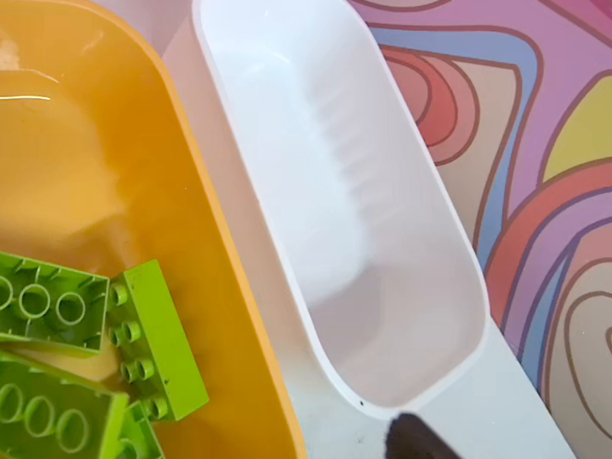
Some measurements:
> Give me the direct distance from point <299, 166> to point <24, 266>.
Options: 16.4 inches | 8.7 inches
8.7 inches
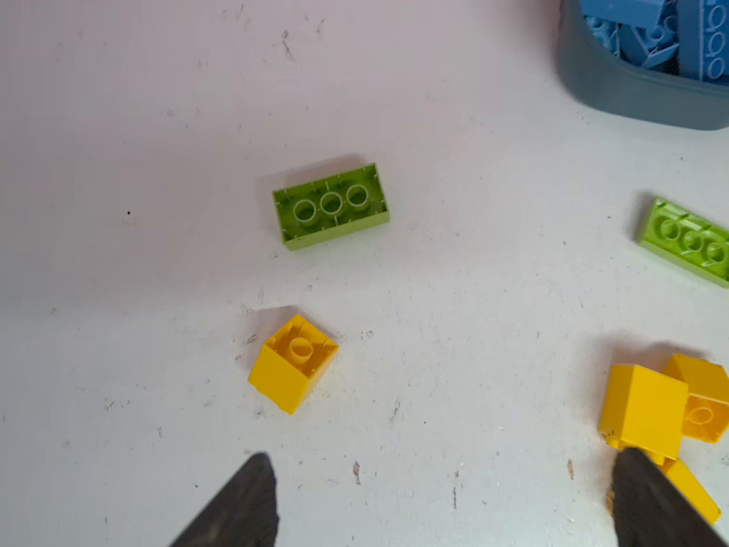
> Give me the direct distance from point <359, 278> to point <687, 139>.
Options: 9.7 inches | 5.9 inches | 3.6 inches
9.7 inches
